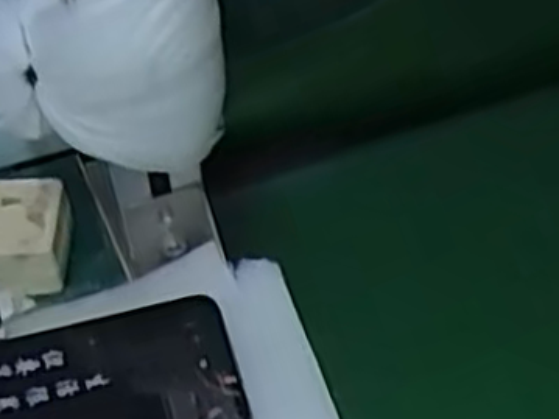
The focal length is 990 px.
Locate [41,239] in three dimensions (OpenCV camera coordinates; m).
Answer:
(-0.108, 0.014, 0.458)

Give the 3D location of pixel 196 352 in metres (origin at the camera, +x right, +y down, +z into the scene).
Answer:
(-0.035, 0.061, 0.421)

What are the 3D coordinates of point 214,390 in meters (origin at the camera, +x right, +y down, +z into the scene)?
(-0.027, 0.075, 0.408)

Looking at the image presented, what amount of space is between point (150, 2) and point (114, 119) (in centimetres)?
5.3

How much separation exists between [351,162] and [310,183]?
0.088ft

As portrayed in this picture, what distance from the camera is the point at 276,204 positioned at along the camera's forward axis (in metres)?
0.575

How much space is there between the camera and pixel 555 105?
59.6 centimetres

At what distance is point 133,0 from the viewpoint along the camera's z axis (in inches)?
14.49

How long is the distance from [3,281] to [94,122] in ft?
0.343

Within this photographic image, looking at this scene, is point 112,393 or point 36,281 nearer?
point 112,393

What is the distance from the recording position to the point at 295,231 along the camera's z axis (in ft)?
1.943

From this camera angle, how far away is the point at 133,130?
15.85 inches

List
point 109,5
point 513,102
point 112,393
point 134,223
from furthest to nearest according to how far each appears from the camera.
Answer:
point 513,102 > point 134,223 > point 112,393 > point 109,5

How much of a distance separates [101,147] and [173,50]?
0.057m

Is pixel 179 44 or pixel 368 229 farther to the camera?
pixel 368 229

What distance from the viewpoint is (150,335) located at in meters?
0.432

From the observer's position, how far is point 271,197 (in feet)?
1.880

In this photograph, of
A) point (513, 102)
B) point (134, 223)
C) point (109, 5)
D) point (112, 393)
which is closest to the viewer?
point (109, 5)

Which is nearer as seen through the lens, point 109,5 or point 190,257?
point 109,5

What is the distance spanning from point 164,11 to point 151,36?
0.010 metres

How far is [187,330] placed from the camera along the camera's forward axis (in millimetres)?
430

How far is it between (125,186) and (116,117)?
5.8 cm

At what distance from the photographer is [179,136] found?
16.09 inches
